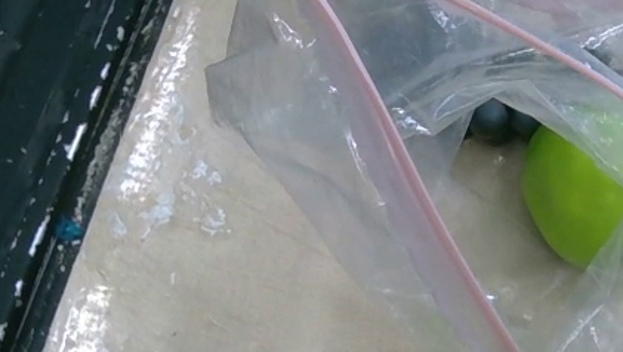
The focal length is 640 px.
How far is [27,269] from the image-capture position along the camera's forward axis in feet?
0.940

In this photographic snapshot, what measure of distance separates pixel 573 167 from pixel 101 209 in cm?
20.6

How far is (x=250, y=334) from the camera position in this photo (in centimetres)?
28.4

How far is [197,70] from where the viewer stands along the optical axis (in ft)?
1.057

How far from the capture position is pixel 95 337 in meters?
0.281

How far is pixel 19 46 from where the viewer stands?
31.7cm

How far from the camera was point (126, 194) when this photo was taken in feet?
0.989

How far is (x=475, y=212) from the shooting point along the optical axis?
0.305m

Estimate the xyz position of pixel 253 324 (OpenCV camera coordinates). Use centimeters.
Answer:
(-2.5, 6.6, 28.5)

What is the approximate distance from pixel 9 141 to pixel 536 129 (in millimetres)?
237

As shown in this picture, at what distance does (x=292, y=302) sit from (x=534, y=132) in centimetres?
13.5

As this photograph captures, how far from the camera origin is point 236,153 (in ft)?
1.016

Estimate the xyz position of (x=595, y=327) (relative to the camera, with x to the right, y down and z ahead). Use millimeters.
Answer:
(134, 71, 286)

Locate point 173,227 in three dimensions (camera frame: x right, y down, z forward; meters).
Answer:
(-0.061, 0.023, 0.298)

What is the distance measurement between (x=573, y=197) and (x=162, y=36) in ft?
0.681

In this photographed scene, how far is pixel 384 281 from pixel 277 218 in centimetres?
5.8

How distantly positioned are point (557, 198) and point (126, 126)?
7.76 inches

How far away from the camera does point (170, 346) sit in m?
0.281
